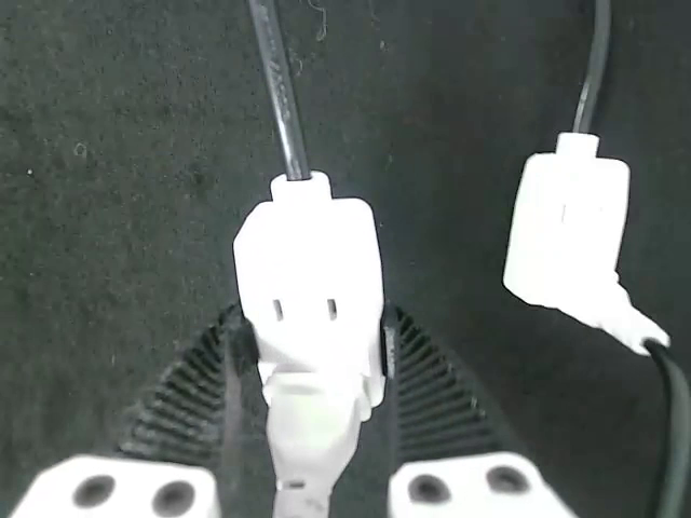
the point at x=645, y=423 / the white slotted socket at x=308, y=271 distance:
15.1 cm
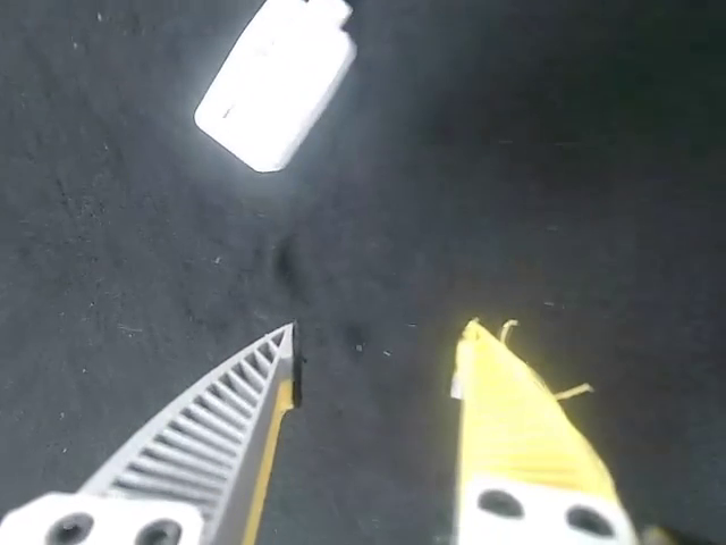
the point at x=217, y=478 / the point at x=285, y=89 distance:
10.8 cm
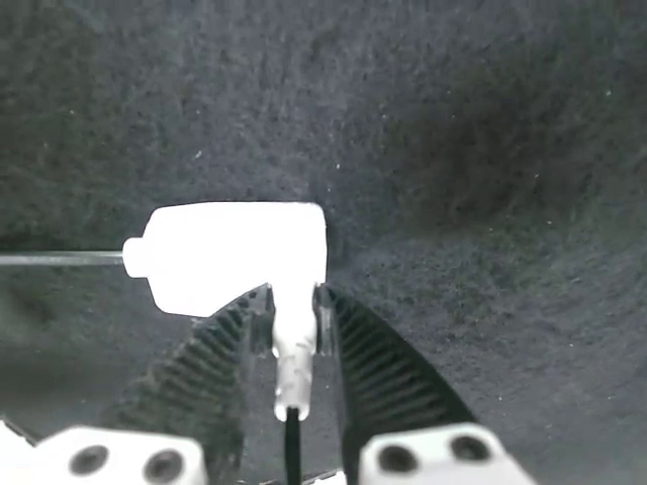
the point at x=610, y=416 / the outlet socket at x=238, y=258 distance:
18.0 cm
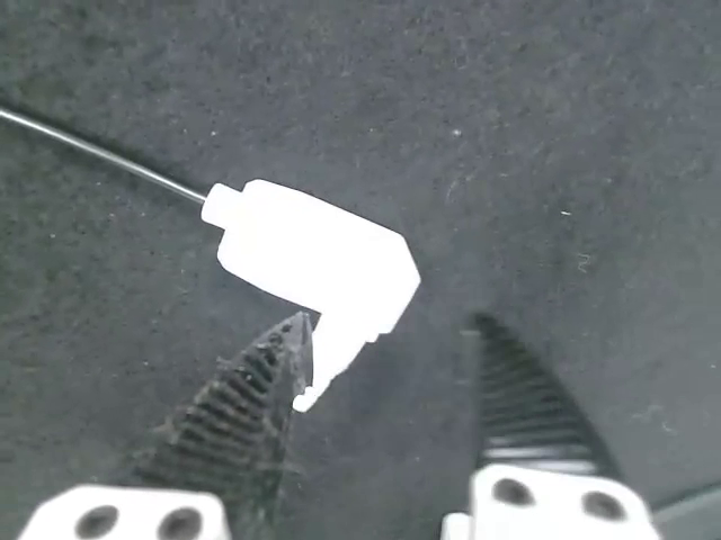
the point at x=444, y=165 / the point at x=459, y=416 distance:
9.6 cm
